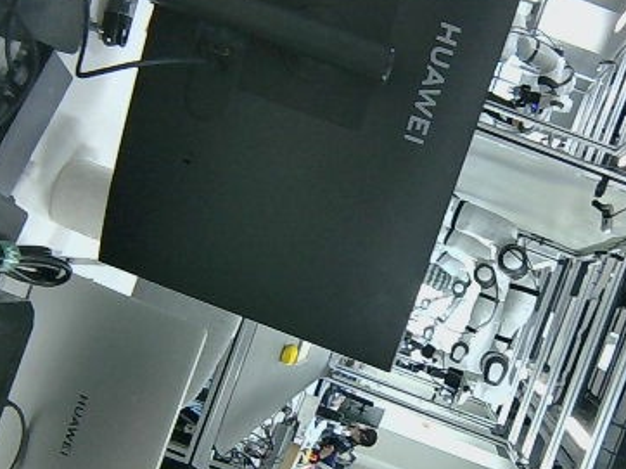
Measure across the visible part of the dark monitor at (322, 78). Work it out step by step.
Physical size ~ 31.2 cm
Endpoints: (153, 20), (472, 131)
Size in the image = sqrt((472 - 153)**2 + (131 - 20)**2) = 338 px
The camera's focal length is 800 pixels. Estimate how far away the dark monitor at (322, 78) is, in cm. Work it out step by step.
Distance from the camera = focal length * physical size / size in the image = 800 * 31.2 / 338 = 73.8 cm
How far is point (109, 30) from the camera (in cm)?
85.4
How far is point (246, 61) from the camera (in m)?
0.726
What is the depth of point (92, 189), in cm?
87.8
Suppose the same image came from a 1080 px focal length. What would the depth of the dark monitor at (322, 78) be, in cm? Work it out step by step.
Distance from the camera = focal length * physical size / size in the image = 1080 * 31.2 / 338 = 99.7 cm
